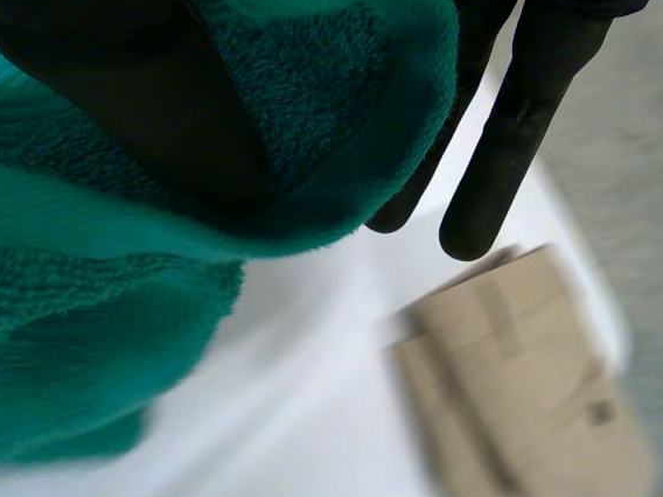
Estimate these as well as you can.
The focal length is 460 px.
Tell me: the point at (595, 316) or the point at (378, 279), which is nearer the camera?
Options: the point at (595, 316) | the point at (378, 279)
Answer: the point at (378, 279)
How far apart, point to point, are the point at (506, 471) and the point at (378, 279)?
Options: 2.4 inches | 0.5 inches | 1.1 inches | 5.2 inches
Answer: 5.2 inches
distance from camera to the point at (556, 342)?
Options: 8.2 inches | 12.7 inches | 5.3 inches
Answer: 12.7 inches
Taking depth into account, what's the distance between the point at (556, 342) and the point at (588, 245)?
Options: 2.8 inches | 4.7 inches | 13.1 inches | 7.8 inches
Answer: 13.1 inches
